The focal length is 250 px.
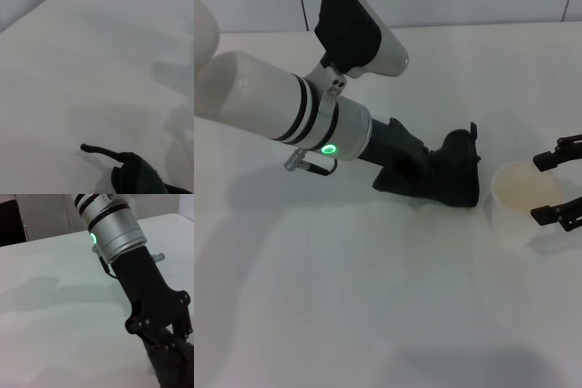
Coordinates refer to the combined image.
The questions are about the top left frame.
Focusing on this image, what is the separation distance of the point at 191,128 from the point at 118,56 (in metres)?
0.15

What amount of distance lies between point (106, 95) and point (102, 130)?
0.182 ft

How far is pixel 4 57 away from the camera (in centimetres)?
35.0

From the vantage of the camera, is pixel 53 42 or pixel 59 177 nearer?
pixel 59 177

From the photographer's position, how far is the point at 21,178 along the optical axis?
231 millimetres

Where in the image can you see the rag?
(139, 178)

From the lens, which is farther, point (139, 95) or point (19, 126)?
point (139, 95)

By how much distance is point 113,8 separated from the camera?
0.48 m

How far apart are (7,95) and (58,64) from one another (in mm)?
86

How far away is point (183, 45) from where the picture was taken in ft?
1.35

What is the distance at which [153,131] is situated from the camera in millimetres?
282

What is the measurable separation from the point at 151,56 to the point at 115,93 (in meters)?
0.10

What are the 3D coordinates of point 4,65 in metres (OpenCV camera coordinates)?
(-0.126, -0.043, 0.339)

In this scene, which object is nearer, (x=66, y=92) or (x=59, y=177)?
(x=59, y=177)

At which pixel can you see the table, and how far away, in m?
[51, 80], 0.325 m

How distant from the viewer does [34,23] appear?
0.42m

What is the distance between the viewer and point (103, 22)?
441mm

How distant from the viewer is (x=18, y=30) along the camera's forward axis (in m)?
0.40

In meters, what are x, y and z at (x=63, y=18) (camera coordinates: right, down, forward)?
(-0.060, -0.140, 0.440)
